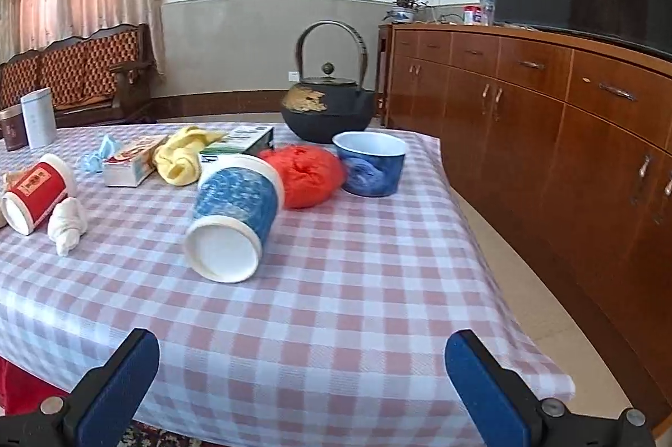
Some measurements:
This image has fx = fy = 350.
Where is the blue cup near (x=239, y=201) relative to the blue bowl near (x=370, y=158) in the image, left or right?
left

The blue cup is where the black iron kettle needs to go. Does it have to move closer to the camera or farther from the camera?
closer

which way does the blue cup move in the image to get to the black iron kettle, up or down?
up

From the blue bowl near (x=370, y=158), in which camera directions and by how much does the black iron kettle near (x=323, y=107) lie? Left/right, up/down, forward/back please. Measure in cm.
3.6 centimeters left, 10.2 centimeters up and 13.4 centimeters forward

